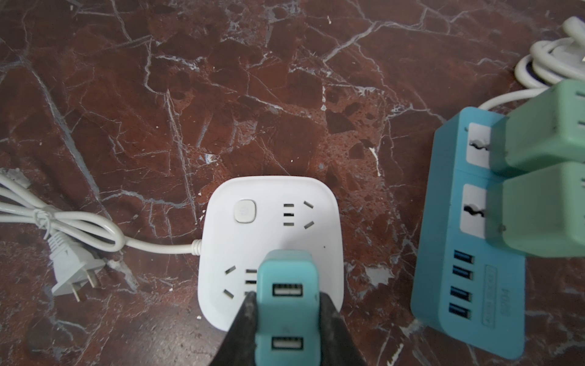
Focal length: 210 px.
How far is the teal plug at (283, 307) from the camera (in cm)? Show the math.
Real size ≈ 2.4 cm
Edge pixels: (257, 307), (319, 307)
Size in pixels = 319 - 257 = 62 px
Depth = focal length * real size / size in pixels = 210 * 2.4 / 62 = 8.1 cm
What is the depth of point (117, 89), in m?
0.223
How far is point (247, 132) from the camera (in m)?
0.202
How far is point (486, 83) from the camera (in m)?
0.208
